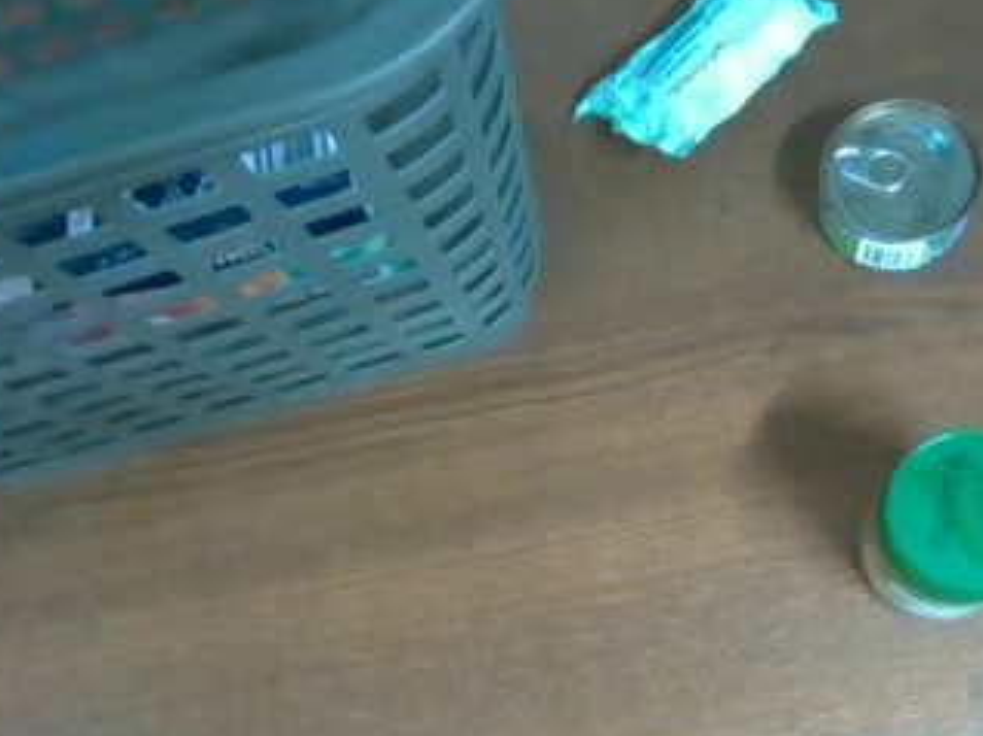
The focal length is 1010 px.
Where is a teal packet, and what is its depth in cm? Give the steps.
Location: (703, 66)
Endpoints: (670, 28), (744, 103)
Size in the image = √((744 - 670)² + (103 - 28)²) = 105 px
Real size ≈ 5.5 cm
Depth = focal length · real size / size in the image = 1010 · 5.5 / 105 = 52.9 cm
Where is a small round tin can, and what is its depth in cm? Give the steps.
Location: (901, 159)
Endpoints: (899, 100), (899, 270)
Size in the image = 270 - 100 = 170 px
Real size ≈ 8.2 cm
Depth = focal length · real size / size in the image = 1010 · 8.2 / 170 = 48.7 cm
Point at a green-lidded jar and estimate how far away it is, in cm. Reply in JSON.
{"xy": [962, 524], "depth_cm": 38.5}
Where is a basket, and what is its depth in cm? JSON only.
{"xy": [72, 190], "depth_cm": 24.6}
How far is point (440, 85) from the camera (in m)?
0.272
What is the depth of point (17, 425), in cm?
43.0
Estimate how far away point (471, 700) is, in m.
0.478
